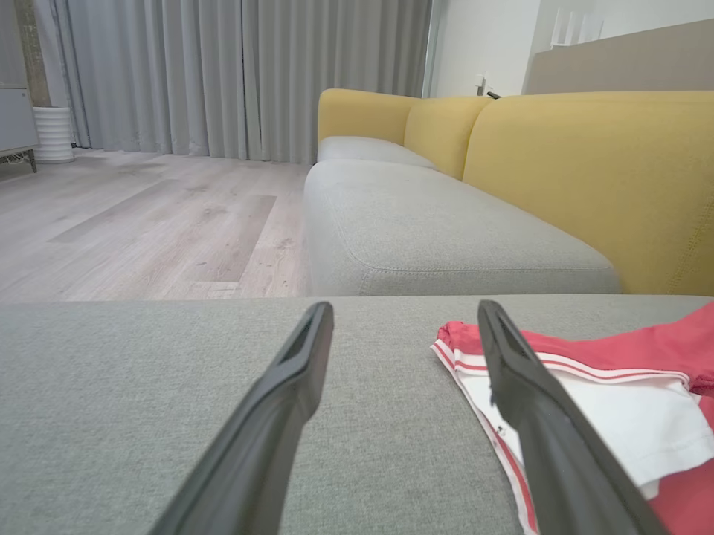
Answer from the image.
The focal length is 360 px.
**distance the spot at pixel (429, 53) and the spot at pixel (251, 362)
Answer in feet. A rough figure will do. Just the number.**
12

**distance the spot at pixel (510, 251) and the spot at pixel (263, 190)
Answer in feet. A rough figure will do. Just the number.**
7

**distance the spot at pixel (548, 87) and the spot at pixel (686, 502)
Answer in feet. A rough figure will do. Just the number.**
5

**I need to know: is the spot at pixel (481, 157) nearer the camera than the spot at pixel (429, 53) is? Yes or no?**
yes

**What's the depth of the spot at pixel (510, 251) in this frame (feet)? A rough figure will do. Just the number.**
2

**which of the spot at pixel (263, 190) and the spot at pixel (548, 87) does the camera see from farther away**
spot at pixel (263, 190)

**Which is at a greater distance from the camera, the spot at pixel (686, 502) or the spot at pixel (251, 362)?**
spot at pixel (251, 362)

